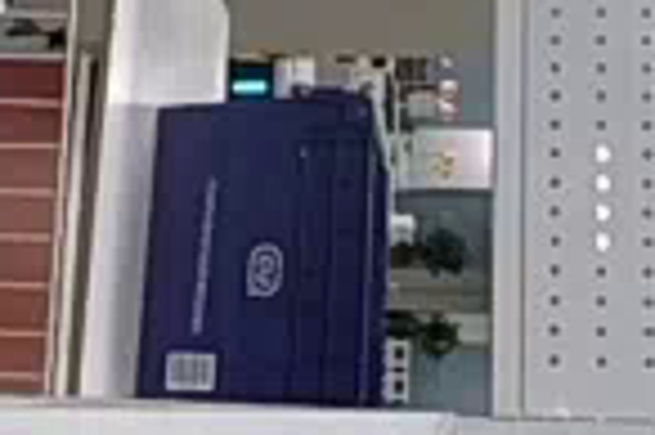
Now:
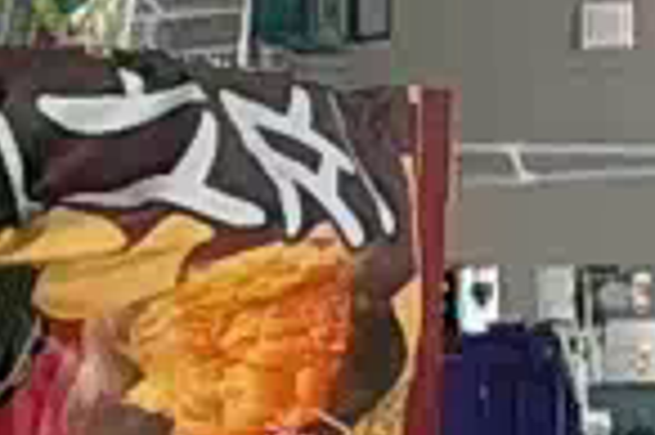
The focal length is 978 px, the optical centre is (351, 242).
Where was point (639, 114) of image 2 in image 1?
out of view
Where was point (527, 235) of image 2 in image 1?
[344, 18]
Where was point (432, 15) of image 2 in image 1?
out of view
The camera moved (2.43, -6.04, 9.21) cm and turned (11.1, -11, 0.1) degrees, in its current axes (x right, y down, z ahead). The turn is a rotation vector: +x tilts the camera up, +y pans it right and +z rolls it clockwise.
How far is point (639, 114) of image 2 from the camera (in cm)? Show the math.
Match in image 1: out of view, so can't triangulate
Depth ≈ 226.5 cm
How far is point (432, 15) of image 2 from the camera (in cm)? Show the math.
Match in image 1: out of view, so can't triangulate
Depth ≈ 250.2 cm
